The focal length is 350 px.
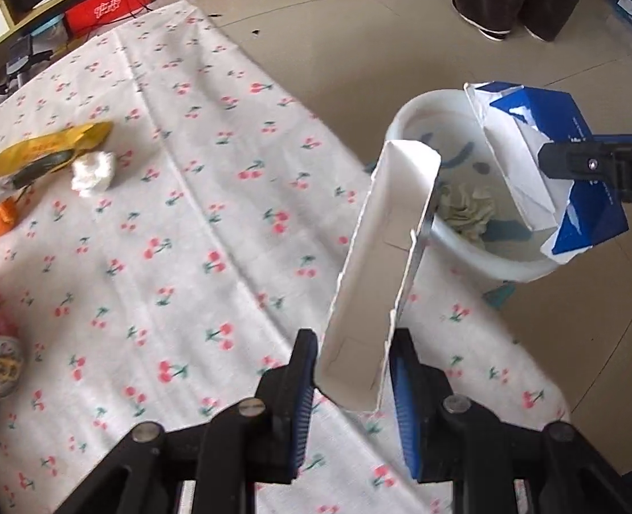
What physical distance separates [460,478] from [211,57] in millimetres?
333

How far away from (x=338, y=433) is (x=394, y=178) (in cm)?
12.8

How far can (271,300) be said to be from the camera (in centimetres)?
18.9

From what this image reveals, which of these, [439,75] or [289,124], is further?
[439,75]

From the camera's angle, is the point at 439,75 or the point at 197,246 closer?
the point at 197,246

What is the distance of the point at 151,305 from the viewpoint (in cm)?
18.5

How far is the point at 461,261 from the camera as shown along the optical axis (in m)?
0.215

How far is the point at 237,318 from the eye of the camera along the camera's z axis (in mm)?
185

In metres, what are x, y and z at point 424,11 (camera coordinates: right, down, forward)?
(0.313, -0.753, 0.845)

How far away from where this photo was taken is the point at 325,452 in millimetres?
160

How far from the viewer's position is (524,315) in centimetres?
51.9

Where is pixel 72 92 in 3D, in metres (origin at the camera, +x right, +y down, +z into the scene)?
(-0.237, -0.152, 0.246)

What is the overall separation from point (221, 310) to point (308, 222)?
7.3 centimetres

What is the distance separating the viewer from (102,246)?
0.646 ft

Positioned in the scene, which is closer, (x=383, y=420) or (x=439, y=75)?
(x=383, y=420)

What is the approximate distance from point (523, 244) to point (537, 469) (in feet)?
1.028

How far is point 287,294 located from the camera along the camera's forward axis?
191 mm

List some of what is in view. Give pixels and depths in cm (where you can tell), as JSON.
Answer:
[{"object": "basin", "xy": [504, 264], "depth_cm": 21.1}, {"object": "cherry-print cloth", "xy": [196, 247], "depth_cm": 19.9}, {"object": "white tissue wad", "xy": [93, 170], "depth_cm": 19.9}, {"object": "yellow wrapper", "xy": [28, 156]}]
